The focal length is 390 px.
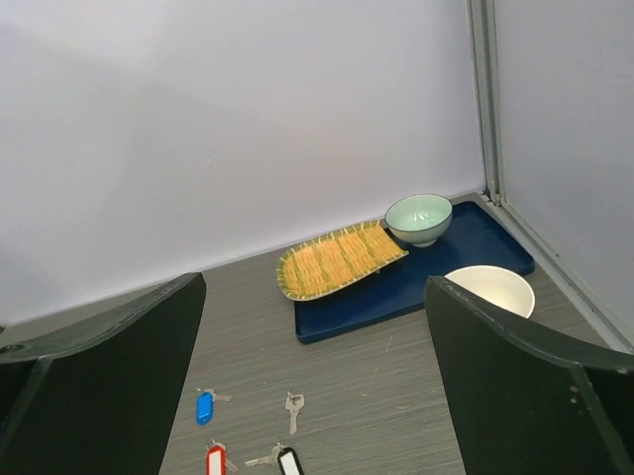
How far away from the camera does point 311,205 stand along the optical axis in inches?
31.43

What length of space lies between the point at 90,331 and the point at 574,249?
1.977 ft

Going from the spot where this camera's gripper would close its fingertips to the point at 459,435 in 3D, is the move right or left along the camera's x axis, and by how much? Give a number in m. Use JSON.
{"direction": "right", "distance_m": 0.044}

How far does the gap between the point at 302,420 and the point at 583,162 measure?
1.512 feet

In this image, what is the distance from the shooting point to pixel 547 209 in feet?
1.917

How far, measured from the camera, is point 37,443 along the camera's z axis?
0.066m

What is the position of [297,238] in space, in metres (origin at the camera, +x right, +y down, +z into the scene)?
(-0.044, 0.004, 0.828)

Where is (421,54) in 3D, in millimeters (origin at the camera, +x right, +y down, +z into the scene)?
(176, -312, 659)

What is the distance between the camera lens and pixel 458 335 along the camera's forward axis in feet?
0.372

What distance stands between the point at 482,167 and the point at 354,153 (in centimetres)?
26.1

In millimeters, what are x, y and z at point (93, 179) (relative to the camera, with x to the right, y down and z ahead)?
(-439, -112, 752)

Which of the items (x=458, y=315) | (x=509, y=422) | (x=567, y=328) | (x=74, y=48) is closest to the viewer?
(x=509, y=422)

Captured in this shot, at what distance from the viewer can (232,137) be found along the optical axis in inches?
28.32

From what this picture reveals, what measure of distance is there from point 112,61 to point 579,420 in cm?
77.3

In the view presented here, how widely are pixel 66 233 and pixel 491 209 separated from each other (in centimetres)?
86.0

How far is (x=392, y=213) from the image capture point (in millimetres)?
677

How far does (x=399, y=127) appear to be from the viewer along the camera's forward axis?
72.2 centimetres

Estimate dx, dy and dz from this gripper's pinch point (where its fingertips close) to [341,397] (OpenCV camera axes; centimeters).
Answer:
(3.1, 18.0, 32.7)

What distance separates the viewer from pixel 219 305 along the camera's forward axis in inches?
27.96

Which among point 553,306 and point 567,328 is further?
point 553,306

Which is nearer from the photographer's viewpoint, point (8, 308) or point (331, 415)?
point (331, 415)

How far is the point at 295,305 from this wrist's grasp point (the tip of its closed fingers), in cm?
49.7

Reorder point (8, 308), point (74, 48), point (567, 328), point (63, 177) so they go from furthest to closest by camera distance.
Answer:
1. point (8, 308)
2. point (63, 177)
3. point (74, 48)
4. point (567, 328)

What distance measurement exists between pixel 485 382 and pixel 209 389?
52.9 cm

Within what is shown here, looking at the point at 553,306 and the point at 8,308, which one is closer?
the point at 553,306

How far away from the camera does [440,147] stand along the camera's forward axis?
2.445 feet

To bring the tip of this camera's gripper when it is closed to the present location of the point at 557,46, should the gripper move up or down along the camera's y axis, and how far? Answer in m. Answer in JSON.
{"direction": "up", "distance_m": 0.246}
